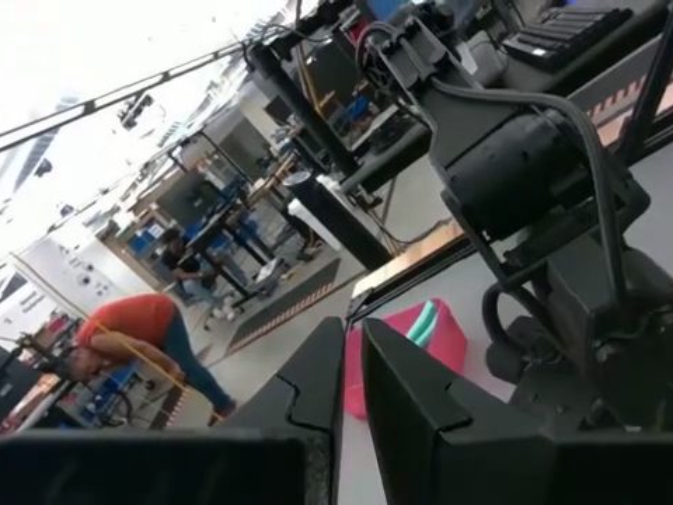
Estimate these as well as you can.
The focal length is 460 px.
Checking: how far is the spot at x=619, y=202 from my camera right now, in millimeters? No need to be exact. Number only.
229
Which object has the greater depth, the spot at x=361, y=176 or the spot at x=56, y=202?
spot at x=56, y=202
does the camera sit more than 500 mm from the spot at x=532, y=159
no
